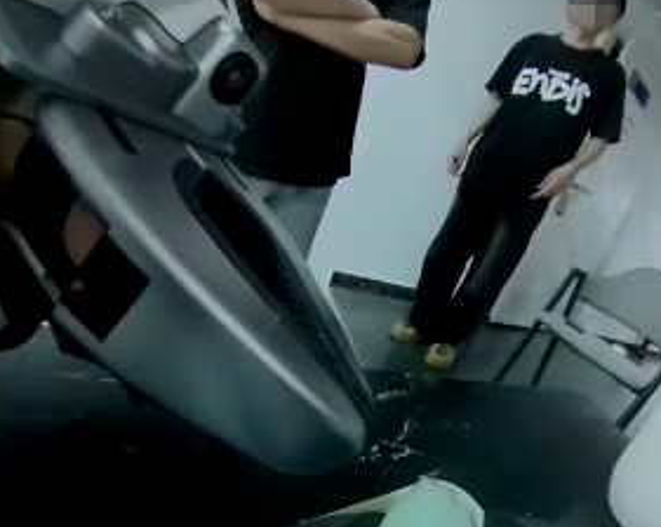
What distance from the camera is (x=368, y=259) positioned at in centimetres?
193.1

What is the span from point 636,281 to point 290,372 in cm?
157.3

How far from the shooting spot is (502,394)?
0.254 metres

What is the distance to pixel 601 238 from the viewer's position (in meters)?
2.022

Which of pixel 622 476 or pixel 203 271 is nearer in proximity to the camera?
pixel 203 271

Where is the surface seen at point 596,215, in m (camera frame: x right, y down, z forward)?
(1.695, -0.396, 1.938)

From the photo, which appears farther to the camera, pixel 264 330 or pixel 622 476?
pixel 622 476

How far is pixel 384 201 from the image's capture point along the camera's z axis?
1807 millimetres

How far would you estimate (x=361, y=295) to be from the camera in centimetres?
199.3

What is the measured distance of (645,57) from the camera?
153.3 cm

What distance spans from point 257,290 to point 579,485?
23.8 centimetres

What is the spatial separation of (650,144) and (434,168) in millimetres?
1572

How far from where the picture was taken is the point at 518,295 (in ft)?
7.001

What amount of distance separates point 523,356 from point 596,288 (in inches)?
30.65

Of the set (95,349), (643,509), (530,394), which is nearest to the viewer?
(95,349)

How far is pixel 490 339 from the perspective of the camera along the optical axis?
78.58 inches

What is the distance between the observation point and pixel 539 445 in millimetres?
199

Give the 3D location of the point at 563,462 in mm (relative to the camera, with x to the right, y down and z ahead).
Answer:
(158, 136, 185)

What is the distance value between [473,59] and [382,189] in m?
0.776

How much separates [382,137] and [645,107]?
1.714 metres

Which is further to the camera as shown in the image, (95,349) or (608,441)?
(608,441)

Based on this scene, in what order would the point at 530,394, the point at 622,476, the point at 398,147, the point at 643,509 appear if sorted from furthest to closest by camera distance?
the point at 398,147
the point at 530,394
the point at 622,476
the point at 643,509

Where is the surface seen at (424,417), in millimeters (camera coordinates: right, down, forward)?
(57, 98, 207)
